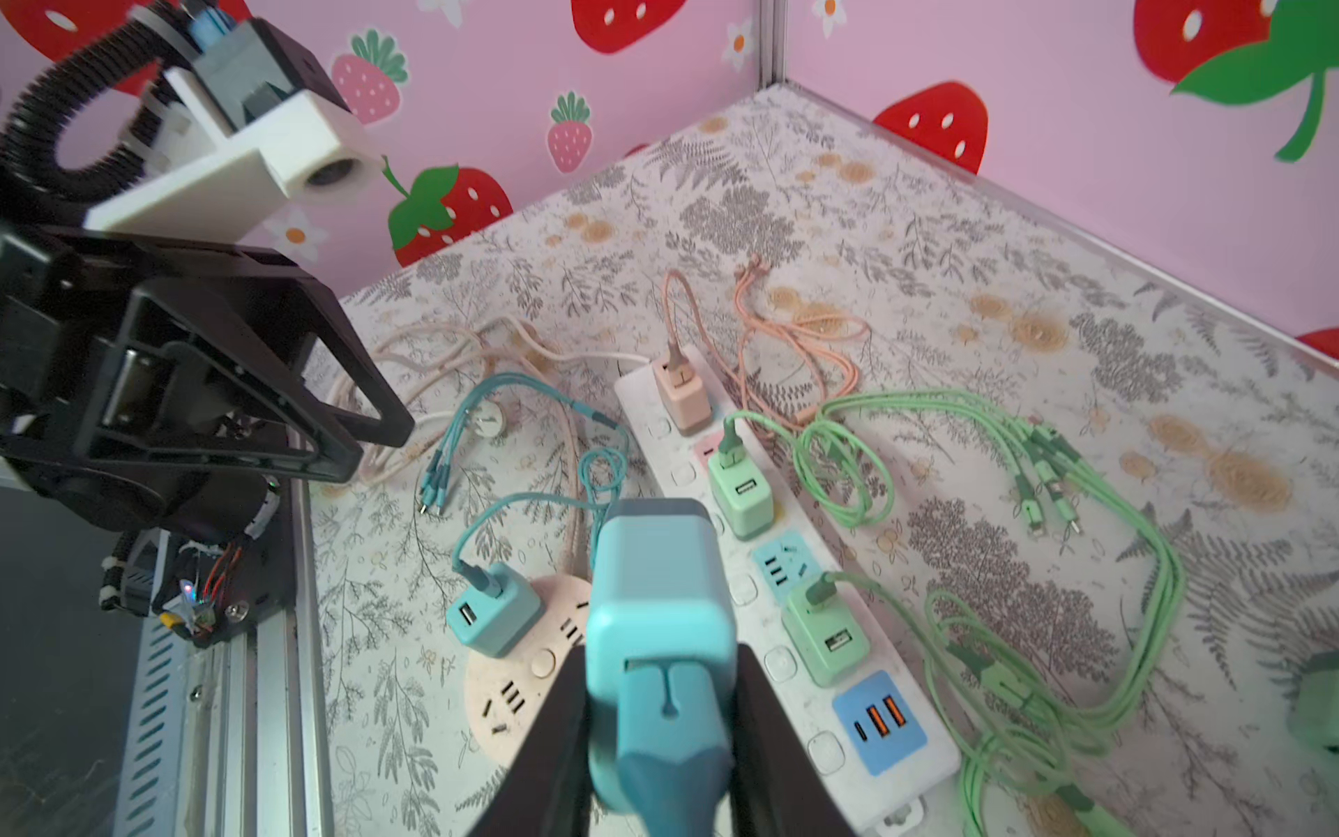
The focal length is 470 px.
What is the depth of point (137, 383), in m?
0.157
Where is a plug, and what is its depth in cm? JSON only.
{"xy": [490, 620], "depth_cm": 25.9}
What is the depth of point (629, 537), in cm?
9.6
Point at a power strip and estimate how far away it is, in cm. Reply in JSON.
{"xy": [876, 777], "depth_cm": 22.9}
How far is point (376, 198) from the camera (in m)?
0.581
